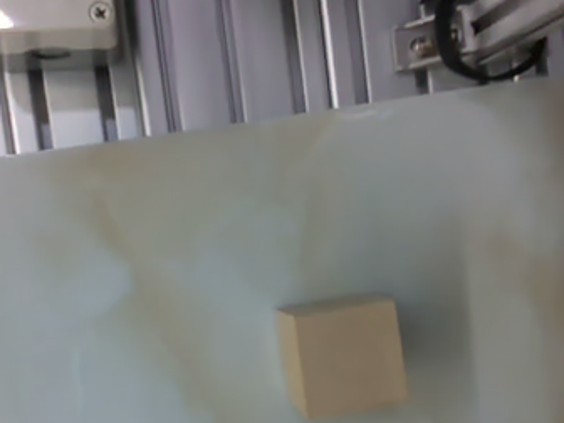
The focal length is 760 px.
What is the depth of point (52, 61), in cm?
43.8
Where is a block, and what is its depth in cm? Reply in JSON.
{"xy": [339, 339], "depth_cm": 42.5}
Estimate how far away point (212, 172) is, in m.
0.47
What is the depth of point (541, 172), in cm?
49.7
